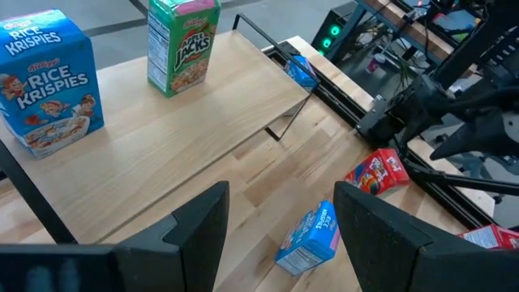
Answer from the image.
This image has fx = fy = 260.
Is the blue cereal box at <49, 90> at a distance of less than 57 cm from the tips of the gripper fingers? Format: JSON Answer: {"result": true}
